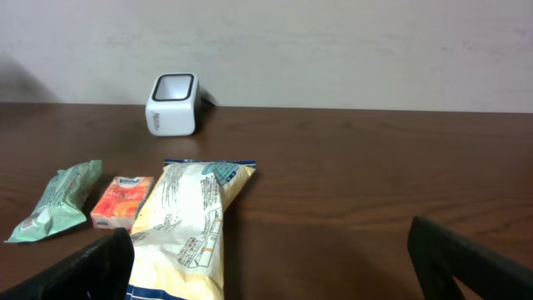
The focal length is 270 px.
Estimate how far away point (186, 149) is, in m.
0.462
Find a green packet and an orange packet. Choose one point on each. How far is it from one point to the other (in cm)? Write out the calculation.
Green packet: pixel (58, 215), depth ≈ 29.7 cm
Orange packet: pixel (113, 212), depth ≈ 30.0 cm
Offset in the image plane ≈ 6.0 cm
Depth offset = 30.0 − 29.7 = 0.3 cm
Distance = √(offset in the image plane² + depth offset²) = √(6.0² + 0.3²) = 6.0 cm
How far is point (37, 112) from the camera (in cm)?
60.6
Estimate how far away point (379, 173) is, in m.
0.392
